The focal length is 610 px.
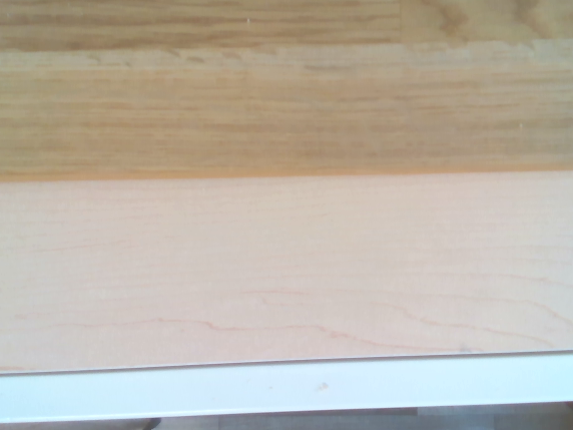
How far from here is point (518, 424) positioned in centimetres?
57.6

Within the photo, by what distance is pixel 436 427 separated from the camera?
0.577 meters

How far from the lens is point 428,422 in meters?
0.578

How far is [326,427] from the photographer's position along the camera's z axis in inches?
22.88
